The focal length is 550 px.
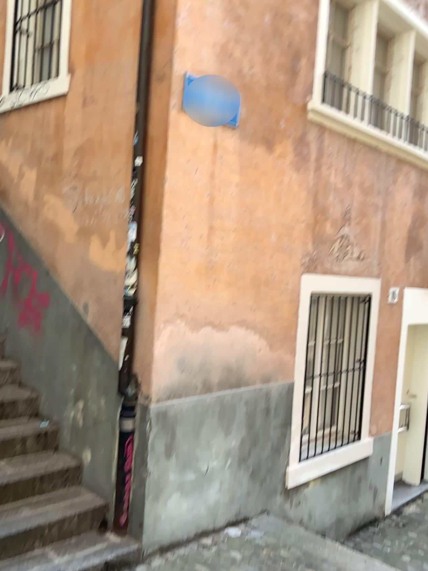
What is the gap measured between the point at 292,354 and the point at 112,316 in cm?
156

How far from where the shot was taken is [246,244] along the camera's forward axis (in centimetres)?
390

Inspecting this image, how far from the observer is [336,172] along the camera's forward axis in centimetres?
468

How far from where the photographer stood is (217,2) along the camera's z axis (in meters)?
3.54

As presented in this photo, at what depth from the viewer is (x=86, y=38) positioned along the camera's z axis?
12.8ft

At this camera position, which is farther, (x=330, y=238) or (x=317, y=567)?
(x=330, y=238)

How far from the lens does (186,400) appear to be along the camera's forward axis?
3596 mm

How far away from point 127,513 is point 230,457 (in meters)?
0.88

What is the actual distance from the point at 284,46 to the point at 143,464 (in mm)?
3099

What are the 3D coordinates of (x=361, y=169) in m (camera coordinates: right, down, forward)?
(1.32, -1.03, 4.90)

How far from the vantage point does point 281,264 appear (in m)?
4.20

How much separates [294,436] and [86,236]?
232 cm

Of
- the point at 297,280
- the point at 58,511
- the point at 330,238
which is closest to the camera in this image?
the point at 58,511

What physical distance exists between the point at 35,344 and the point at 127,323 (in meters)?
1.03

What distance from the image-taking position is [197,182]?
3536mm

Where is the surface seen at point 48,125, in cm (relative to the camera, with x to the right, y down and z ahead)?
(-127, -122, 420)

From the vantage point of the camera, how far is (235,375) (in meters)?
3.95

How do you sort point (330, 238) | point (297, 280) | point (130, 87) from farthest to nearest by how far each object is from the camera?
point (330, 238) > point (297, 280) > point (130, 87)

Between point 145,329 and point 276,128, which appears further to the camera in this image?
point 276,128

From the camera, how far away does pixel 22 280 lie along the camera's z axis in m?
4.38

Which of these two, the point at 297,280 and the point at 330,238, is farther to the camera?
the point at 330,238

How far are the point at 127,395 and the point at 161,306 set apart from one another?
61 cm

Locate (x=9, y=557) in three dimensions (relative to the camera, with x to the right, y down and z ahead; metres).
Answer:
(-1.13, 1.51, 3.02)
